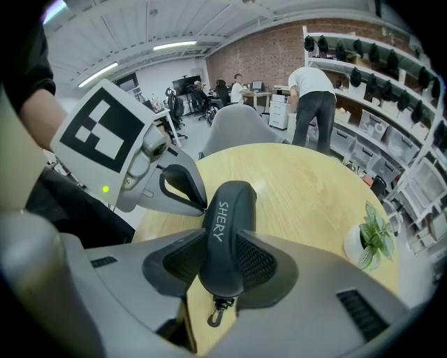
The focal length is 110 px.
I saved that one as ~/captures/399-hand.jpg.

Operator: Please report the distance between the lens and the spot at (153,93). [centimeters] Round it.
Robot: Close to 342 centimeters.
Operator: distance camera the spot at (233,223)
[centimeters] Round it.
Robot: It's about 11 centimeters away.
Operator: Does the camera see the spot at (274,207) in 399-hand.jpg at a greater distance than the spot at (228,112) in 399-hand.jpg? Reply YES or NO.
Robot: NO.
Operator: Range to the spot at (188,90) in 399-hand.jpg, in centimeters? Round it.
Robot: The camera is 382 centimeters from the spot at (188,90) in 399-hand.jpg.
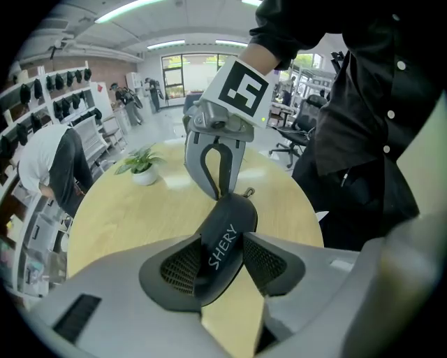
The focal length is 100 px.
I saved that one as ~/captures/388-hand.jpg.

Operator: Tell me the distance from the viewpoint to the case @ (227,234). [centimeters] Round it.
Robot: That's 12 centimeters.
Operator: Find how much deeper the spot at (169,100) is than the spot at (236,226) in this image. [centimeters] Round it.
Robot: Close to 389 centimeters.
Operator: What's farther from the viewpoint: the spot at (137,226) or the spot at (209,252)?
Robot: I think the spot at (137,226).
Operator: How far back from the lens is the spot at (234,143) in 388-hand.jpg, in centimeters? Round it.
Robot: 17 centimeters from the camera.
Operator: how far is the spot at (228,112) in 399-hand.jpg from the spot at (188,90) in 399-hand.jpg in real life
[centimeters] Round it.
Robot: It's about 504 centimeters.
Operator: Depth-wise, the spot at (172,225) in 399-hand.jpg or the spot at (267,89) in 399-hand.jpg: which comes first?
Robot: The spot at (172,225) in 399-hand.jpg is nearer.
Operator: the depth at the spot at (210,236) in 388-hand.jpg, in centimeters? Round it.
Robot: Somewhere near 11 centimeters.
